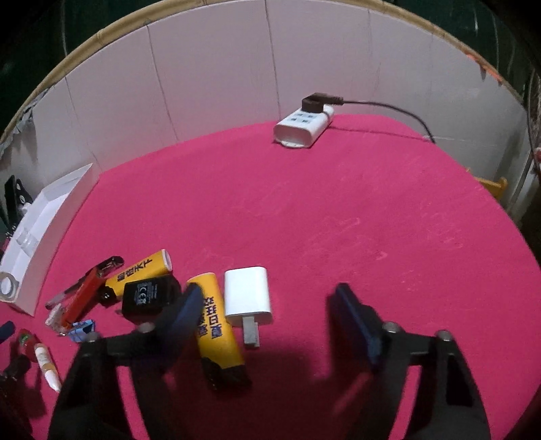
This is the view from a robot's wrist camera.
What's the depth to the spot at 154,310 (cm)? Return JSON.

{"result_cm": 11.1}

For this image, is the camera closer to the white power strip at pixel 304,125 or not, when compared with the yellow lighter at pixel 216,325? Return JSON.

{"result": false}

For this photo, is the white charger at pixel 248,294 or the spot at 138,258 closer to the camera? Return JSON.

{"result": "white charger at pixel 248,294"}

